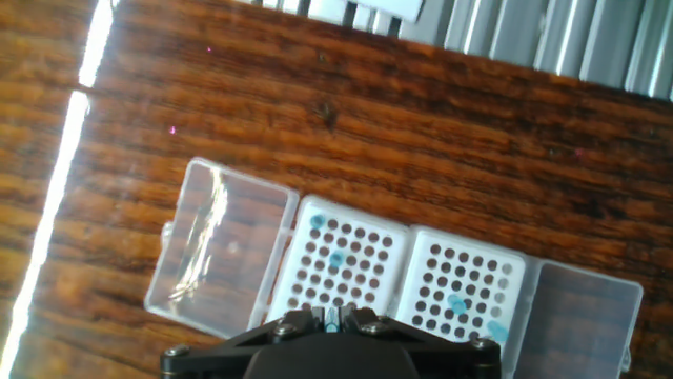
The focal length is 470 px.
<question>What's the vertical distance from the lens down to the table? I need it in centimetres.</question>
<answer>About 40.5 cm.</answer>
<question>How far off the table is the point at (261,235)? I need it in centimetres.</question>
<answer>About 0.0 cm.</answer>
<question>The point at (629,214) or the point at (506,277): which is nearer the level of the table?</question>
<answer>The point at (629,214).</answer>
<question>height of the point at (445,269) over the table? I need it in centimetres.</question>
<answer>About 5.4 cm.</answer>
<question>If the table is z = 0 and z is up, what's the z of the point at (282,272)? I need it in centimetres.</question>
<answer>About 5.4 cm.</answer>
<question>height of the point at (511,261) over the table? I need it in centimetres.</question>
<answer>About 5.7 cm.</answer>
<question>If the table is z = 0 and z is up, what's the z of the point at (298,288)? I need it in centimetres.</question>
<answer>About 5.6 cm.</answer>
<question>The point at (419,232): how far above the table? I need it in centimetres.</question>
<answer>About 4.7 cm.</answer>
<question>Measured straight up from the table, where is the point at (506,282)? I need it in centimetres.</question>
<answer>About 5.7 cm.</answer>
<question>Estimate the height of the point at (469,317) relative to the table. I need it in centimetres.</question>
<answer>About 5.6 cm.</answer>
